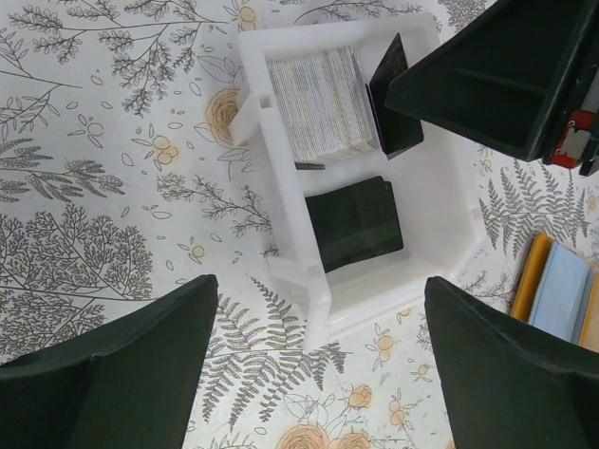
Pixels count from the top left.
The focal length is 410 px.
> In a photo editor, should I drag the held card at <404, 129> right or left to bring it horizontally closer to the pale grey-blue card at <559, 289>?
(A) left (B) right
(B)
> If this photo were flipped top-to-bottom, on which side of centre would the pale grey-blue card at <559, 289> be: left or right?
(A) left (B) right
(B)
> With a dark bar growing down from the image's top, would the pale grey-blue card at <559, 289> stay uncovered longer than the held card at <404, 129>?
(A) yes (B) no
(A)
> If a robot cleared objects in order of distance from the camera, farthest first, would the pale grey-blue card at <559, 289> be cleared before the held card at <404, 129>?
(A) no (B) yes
(B)
